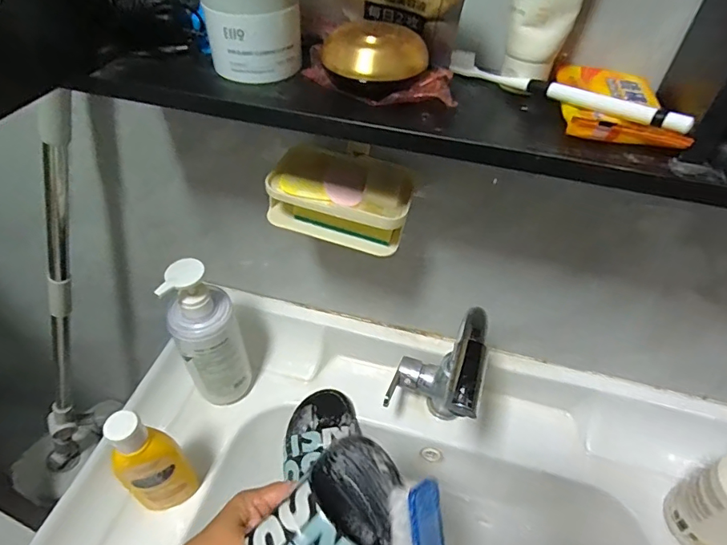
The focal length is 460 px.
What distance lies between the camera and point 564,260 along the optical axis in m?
0.530

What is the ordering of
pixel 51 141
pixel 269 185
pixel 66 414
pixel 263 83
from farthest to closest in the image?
pixel 66 414 → pixel 51 141 → pixel 269 185 → pixel 263 83

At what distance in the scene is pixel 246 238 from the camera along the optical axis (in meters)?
0.642

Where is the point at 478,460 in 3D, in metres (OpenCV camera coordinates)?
(0.160, 0.260, 0.643)

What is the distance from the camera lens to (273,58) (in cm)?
35.2

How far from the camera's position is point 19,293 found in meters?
1.154

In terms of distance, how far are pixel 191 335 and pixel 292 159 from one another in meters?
0.240

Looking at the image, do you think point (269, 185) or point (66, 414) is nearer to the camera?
point (269, 185)

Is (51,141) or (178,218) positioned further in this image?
(178,218)

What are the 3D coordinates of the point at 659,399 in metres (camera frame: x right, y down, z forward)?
(0.394, 0.169, 0.618)

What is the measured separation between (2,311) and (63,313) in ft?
2.038

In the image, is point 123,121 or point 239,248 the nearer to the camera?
point 123,121

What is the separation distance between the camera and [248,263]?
670 mm

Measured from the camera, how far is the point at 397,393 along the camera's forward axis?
0.679 m

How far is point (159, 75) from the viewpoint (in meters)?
0.368

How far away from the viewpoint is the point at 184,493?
56.1 centimetres

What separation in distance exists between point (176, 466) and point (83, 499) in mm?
131

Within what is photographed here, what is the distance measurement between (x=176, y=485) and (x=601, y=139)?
55.2 centimetres

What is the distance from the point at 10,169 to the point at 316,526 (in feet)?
2.961

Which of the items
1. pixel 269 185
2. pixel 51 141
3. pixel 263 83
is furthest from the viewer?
pixel 51 141

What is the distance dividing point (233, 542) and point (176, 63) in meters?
0.399

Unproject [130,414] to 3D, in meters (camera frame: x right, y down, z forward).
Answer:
(-0.224, 0.136, 0.446)

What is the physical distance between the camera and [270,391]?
68.3 centimetres
